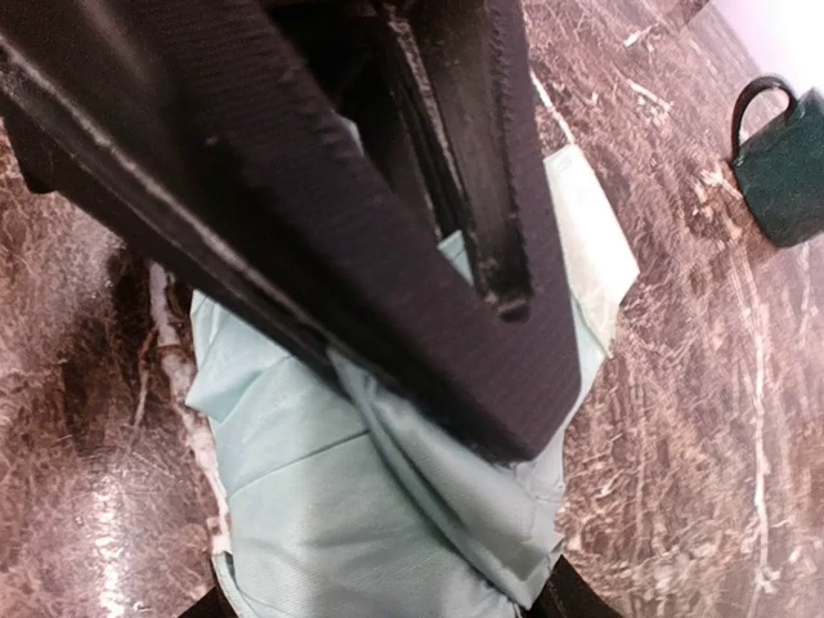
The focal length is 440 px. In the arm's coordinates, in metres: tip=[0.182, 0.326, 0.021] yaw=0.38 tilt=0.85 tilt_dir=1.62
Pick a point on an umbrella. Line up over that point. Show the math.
Umbrella: at (335, 489)
Spot straight below the gripper: (401, 534)
Error right in the image ≈ -0.025 m
Error up in the image ≈ 0.014 m
Image right, in the arm's axes = (cos(yaw), sin(yaw)) = (cos(0.38), sin(0.38)) = (0.929, 0.371)
Image up, in the arm's axes = (-sin(yaw), cos(yaw)) = (-0.371, 0.929)
Move = error right × image right + error up × image up = -0.025 × (0.929, 0.371) + 0.014 × (-0.371, 0.929) = (-0.028, 0.004) m
Target = tip + move = (0.182, 0.326) + (-0.028, 0.004) = (0.154, 0.330) m
Distance to move = √((-0.028)² + 0.004²) = 0.028 m
Lined up to begin with (within 0.02 m)? 0.028 ≥ 0.02, so no
